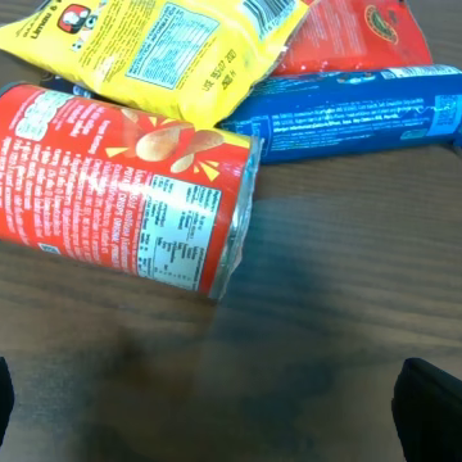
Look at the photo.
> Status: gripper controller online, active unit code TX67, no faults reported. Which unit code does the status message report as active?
Unit code TX67
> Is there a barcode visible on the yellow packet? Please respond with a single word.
Yes
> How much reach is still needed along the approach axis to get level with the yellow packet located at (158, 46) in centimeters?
14.1
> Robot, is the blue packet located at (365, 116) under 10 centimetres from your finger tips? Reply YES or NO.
NO
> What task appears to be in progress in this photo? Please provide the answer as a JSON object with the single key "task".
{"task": "handling or picking up packaged snacks from a table with a gripper"}
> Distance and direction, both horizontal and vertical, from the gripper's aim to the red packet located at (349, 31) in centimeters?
right: 8.9 / up: 7.1
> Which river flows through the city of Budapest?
The Danube flows through Budapest.
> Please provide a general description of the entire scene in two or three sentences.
Several packaged snacks, including a red cylindrical container and yellow, red and blue packets, are grouped together on a dark wood-grain surface. The area nearest the camera is clear, and dark parts that appear to belong to a gripper are visible at the left and right edges.
